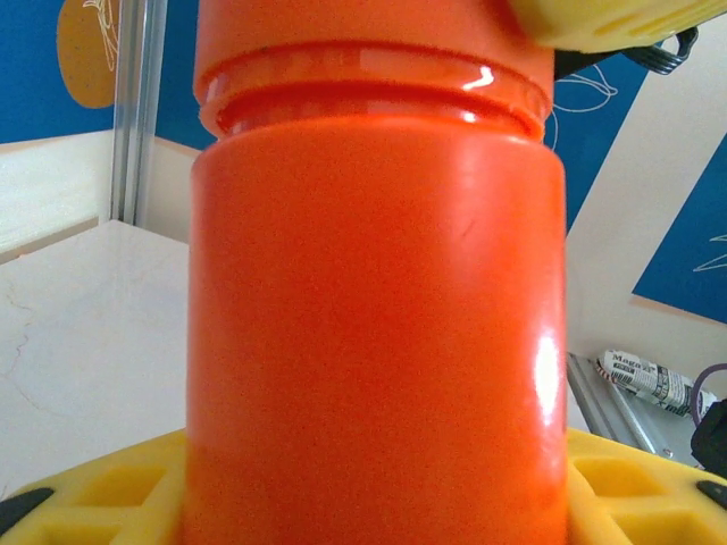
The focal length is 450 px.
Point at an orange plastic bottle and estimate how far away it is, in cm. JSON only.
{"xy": [375, 318], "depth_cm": 5.0}
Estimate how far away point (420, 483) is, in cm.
5.0
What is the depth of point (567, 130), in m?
0.586
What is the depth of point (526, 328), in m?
0.055
